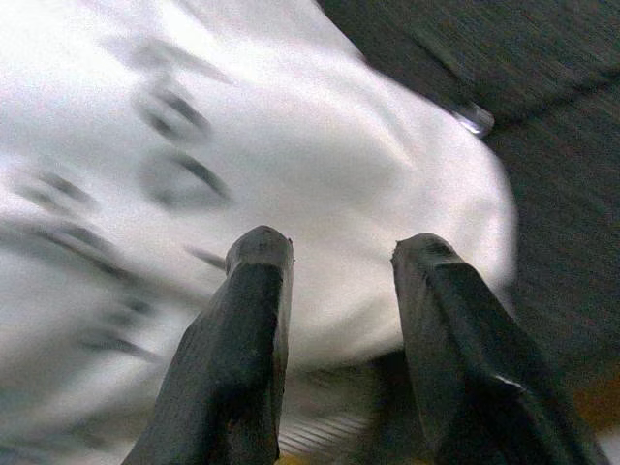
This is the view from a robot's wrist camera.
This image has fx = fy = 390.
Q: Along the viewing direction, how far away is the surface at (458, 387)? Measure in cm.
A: About 6.1 centimetres
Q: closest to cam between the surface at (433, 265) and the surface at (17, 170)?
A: The surface at (433, 265)
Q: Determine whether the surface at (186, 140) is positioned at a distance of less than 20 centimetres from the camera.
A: Yes
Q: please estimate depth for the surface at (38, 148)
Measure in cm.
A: About 10.1 centimetres
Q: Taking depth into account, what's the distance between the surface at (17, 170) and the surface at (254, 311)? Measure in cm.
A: About 7.9 centimetres
